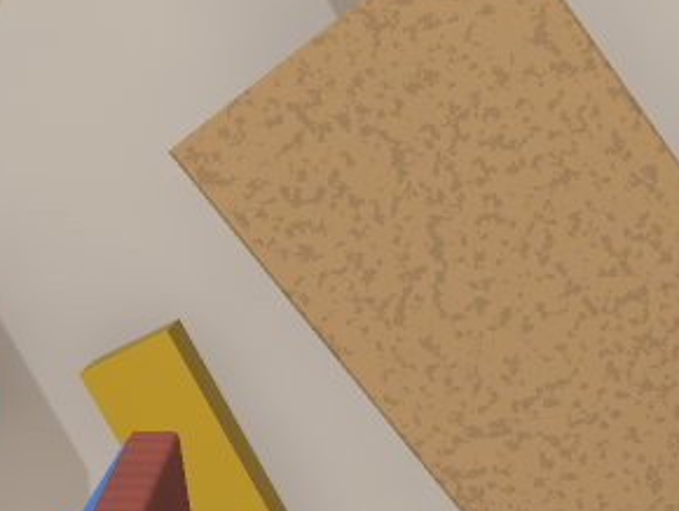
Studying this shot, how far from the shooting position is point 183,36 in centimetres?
25.9

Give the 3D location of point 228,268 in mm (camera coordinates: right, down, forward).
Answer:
(-28, 3, 268)

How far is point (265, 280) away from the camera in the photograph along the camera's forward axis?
268 millimetres

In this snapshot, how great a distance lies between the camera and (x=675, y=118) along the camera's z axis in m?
0.252

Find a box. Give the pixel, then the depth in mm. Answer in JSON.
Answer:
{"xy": [563, 343], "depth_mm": 176}

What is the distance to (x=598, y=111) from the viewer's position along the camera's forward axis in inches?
6.62

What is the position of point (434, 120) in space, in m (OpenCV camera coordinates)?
(0.016, -0.023, 0.171)

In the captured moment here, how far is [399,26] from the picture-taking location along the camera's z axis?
16.9 centimetres

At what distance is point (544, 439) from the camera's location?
0.587ft

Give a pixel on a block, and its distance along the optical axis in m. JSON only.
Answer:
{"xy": [216, 458], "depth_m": 0.263}

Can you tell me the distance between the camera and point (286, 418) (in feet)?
0.898

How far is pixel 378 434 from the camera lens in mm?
272
